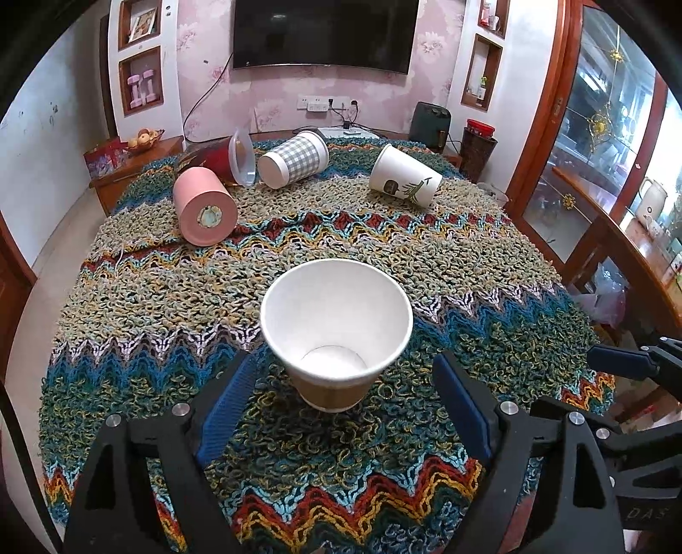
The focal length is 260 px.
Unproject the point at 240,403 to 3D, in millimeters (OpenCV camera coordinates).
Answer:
(-41, 48, 92)

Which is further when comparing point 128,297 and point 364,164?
point 364,164

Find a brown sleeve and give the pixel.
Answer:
(337, 333)

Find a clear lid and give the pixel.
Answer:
(244, 160)

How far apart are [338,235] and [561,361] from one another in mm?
290

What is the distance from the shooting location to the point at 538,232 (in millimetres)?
1531

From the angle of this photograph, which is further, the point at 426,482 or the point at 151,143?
the point at 151,143

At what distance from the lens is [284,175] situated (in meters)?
0.315

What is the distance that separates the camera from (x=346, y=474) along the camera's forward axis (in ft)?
0.450

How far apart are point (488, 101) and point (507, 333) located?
7.025 feet

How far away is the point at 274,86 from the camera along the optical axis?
3.969 ft

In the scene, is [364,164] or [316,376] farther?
[364,164]

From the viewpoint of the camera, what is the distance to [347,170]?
1.338 ft

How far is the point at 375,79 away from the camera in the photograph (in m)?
1.303

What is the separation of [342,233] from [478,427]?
0.829 ft

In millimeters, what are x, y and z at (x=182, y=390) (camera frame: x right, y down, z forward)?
(-121, 80, 160)

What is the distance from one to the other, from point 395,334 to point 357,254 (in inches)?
6.08

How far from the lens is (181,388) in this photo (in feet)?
0.525

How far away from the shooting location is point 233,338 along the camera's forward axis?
0.196 m
